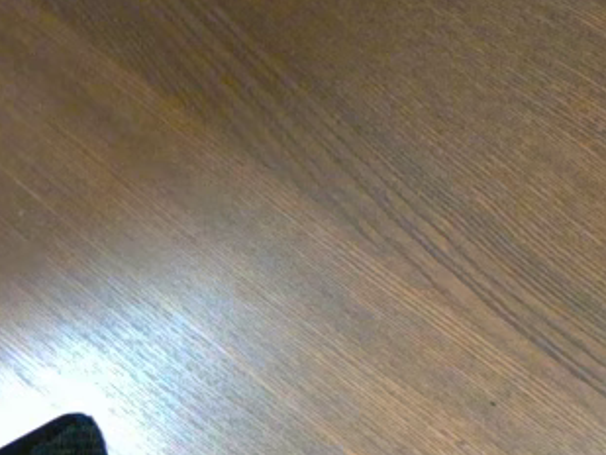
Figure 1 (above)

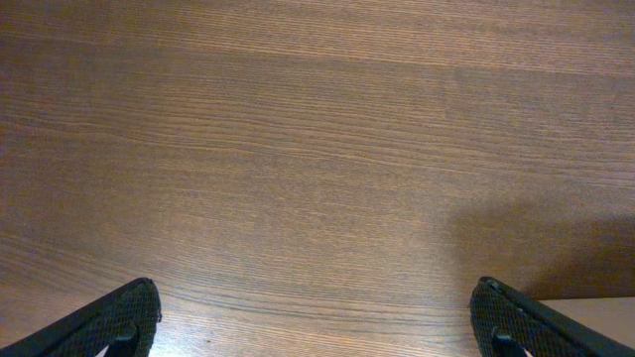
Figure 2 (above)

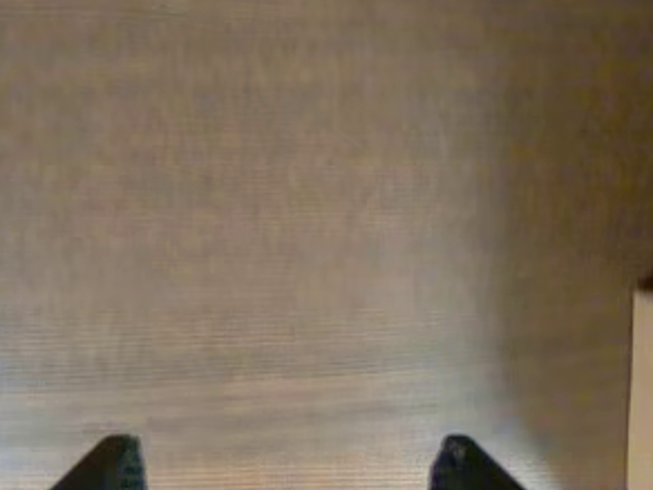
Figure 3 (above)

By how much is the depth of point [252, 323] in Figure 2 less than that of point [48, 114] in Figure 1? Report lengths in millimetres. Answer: 74 mm
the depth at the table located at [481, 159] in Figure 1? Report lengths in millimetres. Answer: 301 mm
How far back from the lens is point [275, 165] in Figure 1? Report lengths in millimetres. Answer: 347 mm
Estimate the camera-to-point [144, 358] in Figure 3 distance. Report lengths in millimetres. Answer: 285 mm
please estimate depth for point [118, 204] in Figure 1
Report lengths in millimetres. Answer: 390 mm
